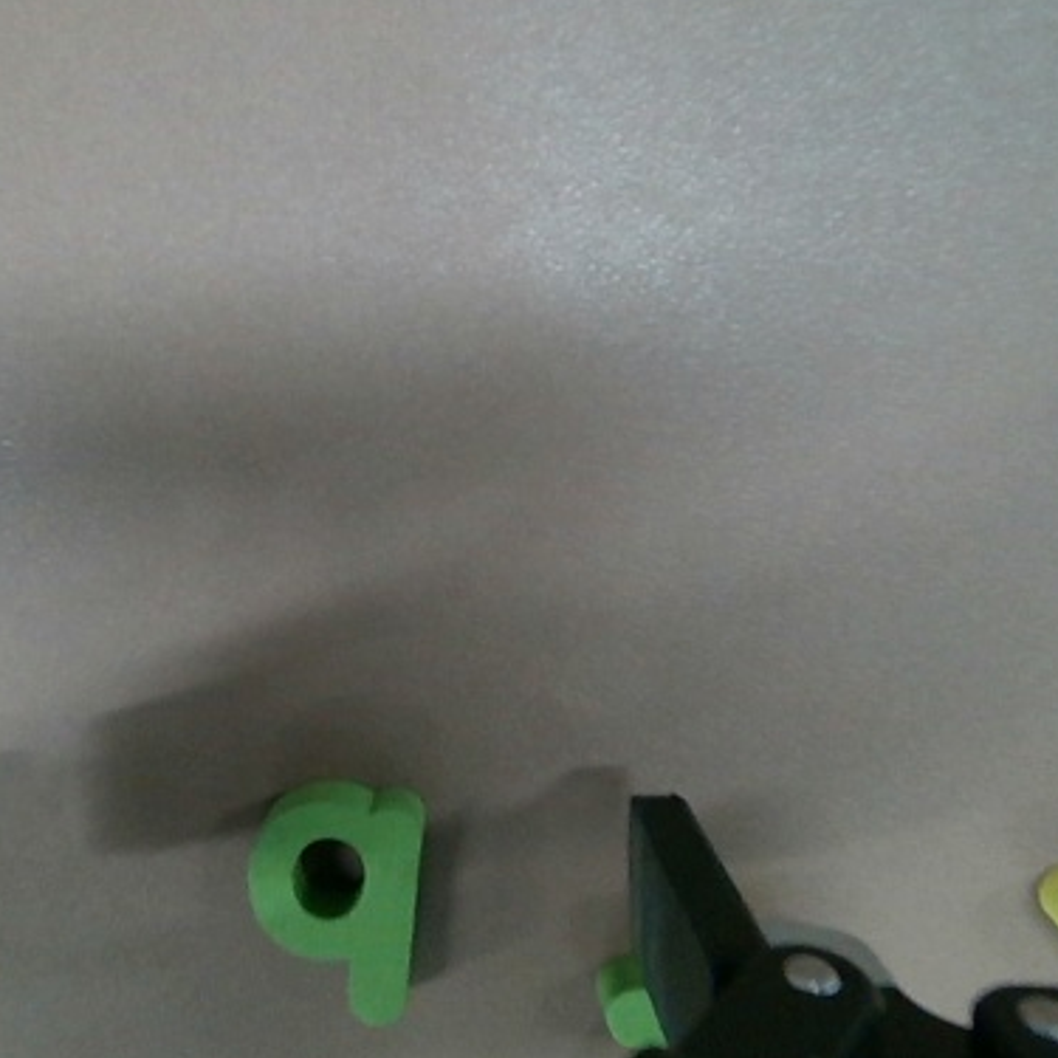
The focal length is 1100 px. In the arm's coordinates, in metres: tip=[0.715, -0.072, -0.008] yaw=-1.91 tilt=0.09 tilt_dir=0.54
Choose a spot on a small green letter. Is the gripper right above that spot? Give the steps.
Small green letter: pixel (334, 864)
Where the gripper would land: (309, 816)
Offset right in the image ≈ 0.004 m
Offset up in the image ≈ -0.007 m
Image right, in the arm's axes = (cos(yaw), sin(yaw)) = (cos(-1.91), sin(-1.91)) = (-0.333, -0.943)
Image up, in the arm's axes = (-sin(yaw), cos(yaw)) = (0.943, -0.333)
Move = offset right × image right + offset up × image up = 0.004 × (-0.333, -0.943) + (-0.007) × (0.943, -0.333) = (-0.008, -0.001) m
Target = tip + move = (0.715, -0.072) + (-0.008, -0.001) = (0.707, -0.073) m
Distance to move = √((-0.008)² + (-0.001)²) = 0.008 m
Lined up (within 0.02 m)? 0.008 < 0.02, so yes
